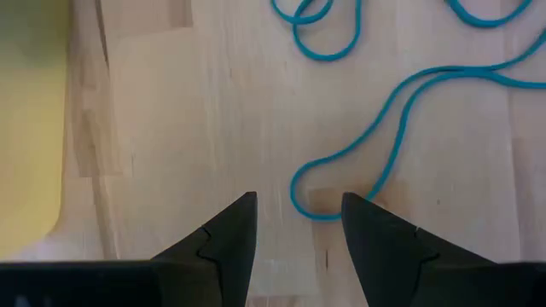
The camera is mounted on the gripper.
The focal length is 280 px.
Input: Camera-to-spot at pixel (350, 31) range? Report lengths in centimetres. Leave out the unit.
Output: 11.9
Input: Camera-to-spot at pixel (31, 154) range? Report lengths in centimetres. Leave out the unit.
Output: 11.6
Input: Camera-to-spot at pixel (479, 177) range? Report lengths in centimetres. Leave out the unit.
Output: 11.7
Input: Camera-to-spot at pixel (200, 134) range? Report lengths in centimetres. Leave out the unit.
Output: 12.7
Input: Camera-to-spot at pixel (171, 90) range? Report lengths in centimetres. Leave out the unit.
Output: 12.8
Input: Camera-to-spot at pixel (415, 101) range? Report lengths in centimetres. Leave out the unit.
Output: 11.8
